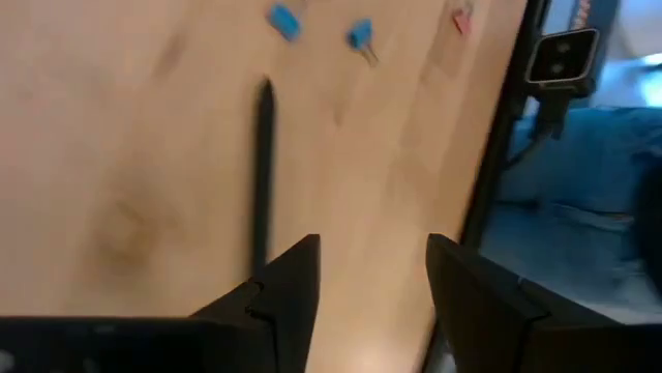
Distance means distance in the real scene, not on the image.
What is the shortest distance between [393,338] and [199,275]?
0.511 feet

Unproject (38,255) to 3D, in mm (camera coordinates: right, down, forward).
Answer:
(-112, 25, 125)

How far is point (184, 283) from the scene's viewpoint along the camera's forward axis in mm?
157

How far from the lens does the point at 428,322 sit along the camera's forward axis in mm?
271

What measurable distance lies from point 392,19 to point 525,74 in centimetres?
14.5

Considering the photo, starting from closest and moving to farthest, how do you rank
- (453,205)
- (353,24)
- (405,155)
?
(353,24) < (405,155) < (453,205)

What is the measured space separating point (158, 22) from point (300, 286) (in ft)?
0.43

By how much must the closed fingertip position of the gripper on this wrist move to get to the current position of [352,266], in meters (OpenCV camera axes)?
(0.002, 0.031, 0.107)

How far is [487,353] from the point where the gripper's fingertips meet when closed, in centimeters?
5.0

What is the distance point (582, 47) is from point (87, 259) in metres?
0.35

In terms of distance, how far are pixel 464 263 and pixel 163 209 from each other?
0.13 meters

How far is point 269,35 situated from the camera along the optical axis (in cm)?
16.8

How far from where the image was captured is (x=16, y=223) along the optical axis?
121 millimetres

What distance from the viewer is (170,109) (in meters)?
0.15

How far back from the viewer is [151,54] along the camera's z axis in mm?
139

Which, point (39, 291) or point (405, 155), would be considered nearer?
point (39, 291)

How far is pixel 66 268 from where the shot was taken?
5.14 inches

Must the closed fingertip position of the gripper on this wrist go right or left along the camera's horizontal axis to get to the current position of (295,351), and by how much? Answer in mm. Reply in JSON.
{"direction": "left", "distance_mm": 19}

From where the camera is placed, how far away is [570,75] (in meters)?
0.26

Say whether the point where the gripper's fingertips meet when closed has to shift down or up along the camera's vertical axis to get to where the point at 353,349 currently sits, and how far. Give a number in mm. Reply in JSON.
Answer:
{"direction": "down", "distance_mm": 89}

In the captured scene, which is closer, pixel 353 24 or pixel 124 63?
pixel 124 63

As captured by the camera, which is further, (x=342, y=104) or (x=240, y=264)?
(x=342, y=104)

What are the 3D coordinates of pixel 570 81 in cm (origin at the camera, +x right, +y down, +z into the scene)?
(18.2, -8.4, 25.5)

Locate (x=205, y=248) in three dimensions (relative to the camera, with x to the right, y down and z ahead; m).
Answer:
(-0.062, 0.028, 0.161)

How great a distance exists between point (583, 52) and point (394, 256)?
0.710 ft

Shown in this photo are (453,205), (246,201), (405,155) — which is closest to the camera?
(246,201)

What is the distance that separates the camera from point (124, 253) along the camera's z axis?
0.465ft
